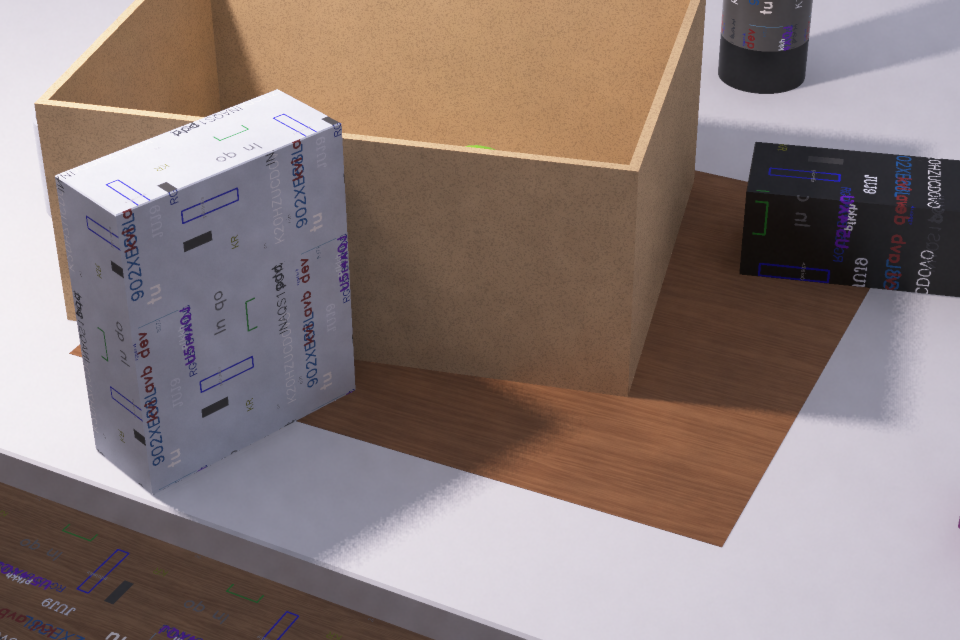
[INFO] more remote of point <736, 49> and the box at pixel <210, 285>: Point <736, 49>.
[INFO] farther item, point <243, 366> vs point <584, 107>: Point <584, 107>.
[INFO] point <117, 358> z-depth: 1.10 meters.
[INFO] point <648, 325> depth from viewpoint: 1.29 meters.
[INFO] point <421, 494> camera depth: 1.14 meters.
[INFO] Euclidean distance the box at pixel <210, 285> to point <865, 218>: 0.48 meters.
